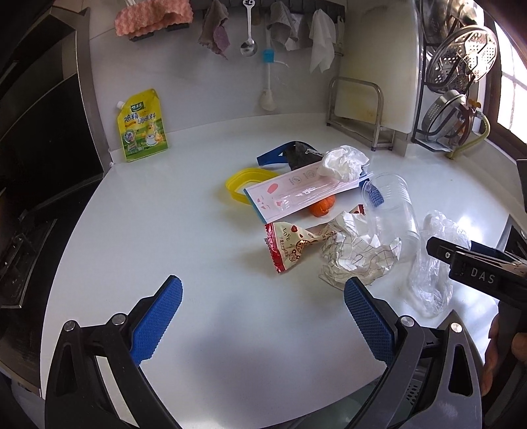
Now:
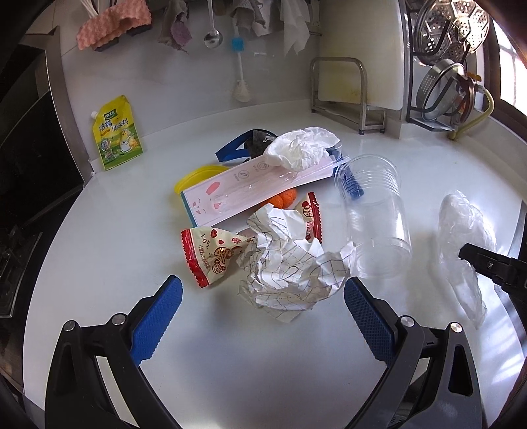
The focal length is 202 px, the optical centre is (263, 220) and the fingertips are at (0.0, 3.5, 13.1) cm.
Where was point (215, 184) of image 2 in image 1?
[274, 185]
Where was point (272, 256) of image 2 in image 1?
[345, 247]
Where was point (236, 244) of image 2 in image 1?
[313, 238]
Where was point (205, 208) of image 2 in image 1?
[269, 204]
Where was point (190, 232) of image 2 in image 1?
[273, 226]
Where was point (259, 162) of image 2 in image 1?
[308, 171]
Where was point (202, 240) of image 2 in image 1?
[283, 233]
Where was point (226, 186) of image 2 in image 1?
[284, 188]
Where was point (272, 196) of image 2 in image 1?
[321, 200]
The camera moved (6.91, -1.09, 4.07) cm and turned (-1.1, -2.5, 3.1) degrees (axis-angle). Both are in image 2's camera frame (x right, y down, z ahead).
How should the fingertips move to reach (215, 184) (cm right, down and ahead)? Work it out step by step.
In image 1: (274, 185)
Lens distortion: small
Without the rotation = (274, 185) rotated by (1.1, 2.5, -3.1) degrees = (281, 180)
Shift in x = 281 - 215 = 66 px
Pixels from centre = 281 - 263 = 18 px
Depth = (focal length · move right - pixels from centre · move ahead) / shift = (202 · 6.91 - 18 · 4.07) / 66 = (1395.82 - 73.26) / 66 = 1322.56 / 66 = 20.0 cm
Right of the camera ≈ -5.0 cm
Down from the camera ≈ -3.7 cm
From the fingertips = (right, down, depth) - fingertips = (-5.0, -3.7, 20.0) - (0.0, 3.5, 13.1) = (-5.0, -7.2, 6.9) cm
Would closing now pinch that exact spot? no
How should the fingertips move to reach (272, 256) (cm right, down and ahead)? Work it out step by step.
In image 1: (345, 247)
Lens distortion: too large to triangulate
Depth ≈ 11.1 cm
Right of the camera = (x - centre x) · depth / focal length = (272 - 263) · 11.1 / 202 = 0.5 cm
Down from the camera = (y - centre y) · depth / focal length = (256 - 220) · 11.1 / 202 = 2.0 cm
From the fingertips = (right, down, depth) - fingertips = (0.5, 2.0, 11.1) - (0.0, 3.5, 13.1) = (0.5, -1.5, -2.0) cm
Would closing now pinch that exact spot? no
